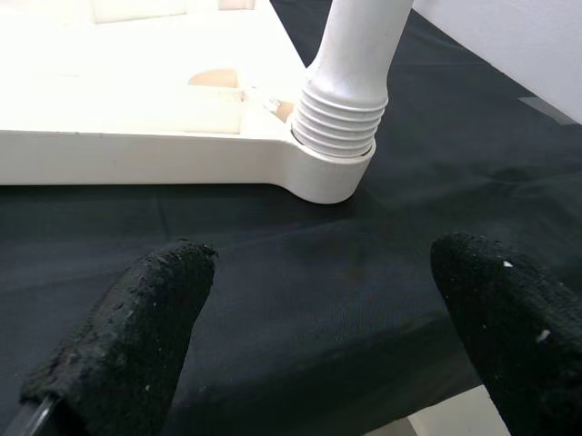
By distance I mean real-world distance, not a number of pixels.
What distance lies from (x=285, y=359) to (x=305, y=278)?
0.043m

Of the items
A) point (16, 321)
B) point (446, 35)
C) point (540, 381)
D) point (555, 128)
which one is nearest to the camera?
point (540, 381)

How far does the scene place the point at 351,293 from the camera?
7.62 inches

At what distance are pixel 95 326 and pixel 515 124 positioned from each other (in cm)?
42.0

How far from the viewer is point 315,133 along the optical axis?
0.210 meters

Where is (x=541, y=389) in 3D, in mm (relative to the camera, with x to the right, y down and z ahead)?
(43, 29, 64)

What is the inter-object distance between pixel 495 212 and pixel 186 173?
0.698 ft

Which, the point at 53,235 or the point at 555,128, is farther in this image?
the point at 555,128

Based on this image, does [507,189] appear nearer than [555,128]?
Yes

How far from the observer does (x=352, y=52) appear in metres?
0.186

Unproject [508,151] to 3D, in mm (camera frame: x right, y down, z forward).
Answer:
(193, -61, 331)

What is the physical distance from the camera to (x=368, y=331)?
0.596ft

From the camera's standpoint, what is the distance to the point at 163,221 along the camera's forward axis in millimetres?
207

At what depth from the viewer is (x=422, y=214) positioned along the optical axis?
0.809 ft

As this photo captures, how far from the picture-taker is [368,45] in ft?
0.599

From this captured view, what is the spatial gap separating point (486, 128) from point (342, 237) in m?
0.231

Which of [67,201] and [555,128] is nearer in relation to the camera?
[67,201]

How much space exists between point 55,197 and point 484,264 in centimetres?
21.8

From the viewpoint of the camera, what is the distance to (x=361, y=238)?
0.721 feet

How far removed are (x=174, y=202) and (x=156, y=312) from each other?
15.8 centimetres

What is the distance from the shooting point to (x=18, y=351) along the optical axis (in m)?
0.148

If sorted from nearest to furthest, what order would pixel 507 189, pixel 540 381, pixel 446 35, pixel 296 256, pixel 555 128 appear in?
pixel 540 381, pixel 296 256, pixel 507 189, pixel 555 128, pixel 446 35

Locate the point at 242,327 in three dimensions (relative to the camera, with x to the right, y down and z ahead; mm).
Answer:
(-24, 50, 170)
